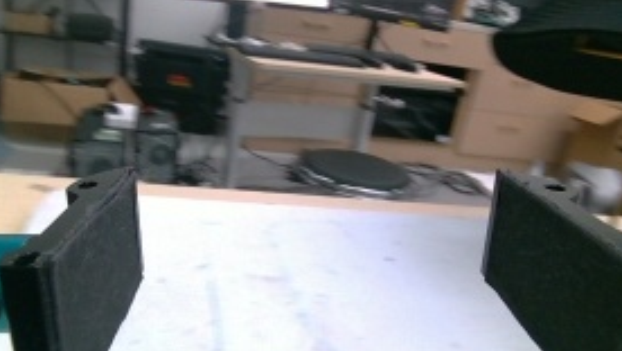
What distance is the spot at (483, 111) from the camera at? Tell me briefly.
The z-distance from the camera to the spot at (483, 111) is 304.2 cm.
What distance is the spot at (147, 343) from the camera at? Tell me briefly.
The z-distance from the camera to the spot at (147, 343) is 25.5 cm.
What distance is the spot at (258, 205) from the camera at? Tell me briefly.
The z-distance from the camera to the spot at (258, 205) is 45.5 cm.
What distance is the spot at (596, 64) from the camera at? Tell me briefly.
The z-distance from the camera to the spot at (596, 64) is 46.1 cm.
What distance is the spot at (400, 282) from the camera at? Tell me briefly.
The z-distance from the camera to the spot at (400, 282) is 36.5 cm.
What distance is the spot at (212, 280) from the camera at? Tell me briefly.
The z-distance from the camera to the spot at (212, 280) is 32.4 cm.
